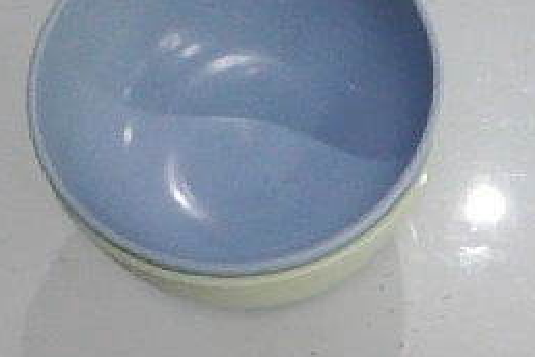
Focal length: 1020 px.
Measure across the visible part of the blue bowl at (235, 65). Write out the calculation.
True span ≈ 13.4 cm
Edges: (30, 92), (434, 92)
Apparent span = 434 - 30 = 404 px
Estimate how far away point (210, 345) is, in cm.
37.4
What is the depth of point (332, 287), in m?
0.384
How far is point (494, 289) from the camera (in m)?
0.382
